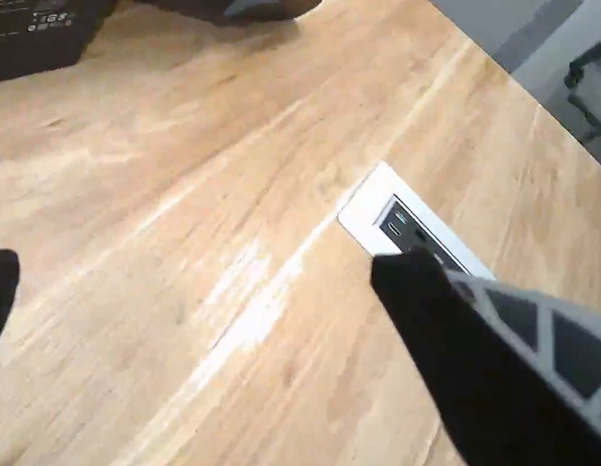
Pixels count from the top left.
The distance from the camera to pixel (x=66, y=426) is 29 centimetres.
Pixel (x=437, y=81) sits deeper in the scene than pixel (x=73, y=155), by 40 centimetres.
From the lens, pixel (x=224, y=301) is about 39 centimetres away.
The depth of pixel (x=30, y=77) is 37 centimetres.
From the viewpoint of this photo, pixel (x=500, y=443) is 8 centimetres away.
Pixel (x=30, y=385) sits 29 centimetres from the camera.
